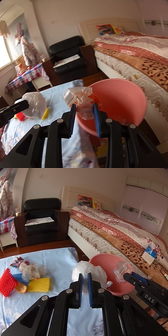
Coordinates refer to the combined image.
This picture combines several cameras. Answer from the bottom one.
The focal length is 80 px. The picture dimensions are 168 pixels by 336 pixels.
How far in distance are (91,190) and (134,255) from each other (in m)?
2.007

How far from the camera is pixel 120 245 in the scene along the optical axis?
1.983 feet

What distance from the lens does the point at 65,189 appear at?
1361 millimetres

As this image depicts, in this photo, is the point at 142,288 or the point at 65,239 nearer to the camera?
the point at 142,288

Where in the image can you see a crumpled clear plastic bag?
(89,271)

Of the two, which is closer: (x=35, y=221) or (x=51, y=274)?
(x=51, y=274)

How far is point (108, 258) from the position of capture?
1.306ft

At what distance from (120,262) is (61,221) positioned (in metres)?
1.246

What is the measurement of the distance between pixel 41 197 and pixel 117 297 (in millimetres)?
2001

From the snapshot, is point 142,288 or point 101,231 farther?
point 101,231

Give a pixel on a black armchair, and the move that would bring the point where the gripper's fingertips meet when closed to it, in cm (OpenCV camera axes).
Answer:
[40,222], offset (-67.8, -50.9, 92.8)

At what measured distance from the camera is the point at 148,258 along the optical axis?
1.426 ft

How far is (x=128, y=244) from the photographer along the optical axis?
0.605 metres

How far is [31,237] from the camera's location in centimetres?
105.7

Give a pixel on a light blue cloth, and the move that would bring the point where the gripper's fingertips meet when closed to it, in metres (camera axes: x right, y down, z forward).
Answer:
(57, 258), offset (-0.122, -0.011, 0.218)

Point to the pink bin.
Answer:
(119,288)

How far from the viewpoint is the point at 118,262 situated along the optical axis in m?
0.182

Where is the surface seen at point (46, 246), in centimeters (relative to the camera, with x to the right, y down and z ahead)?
(-62.4, -10.1, 122.3)

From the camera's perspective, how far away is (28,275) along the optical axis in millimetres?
206

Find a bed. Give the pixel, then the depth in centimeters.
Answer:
[124, 235], 61.4 centimeters

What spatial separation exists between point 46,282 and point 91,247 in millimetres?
740

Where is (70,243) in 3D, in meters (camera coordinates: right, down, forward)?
(-0.238, -0.164, 1.431)
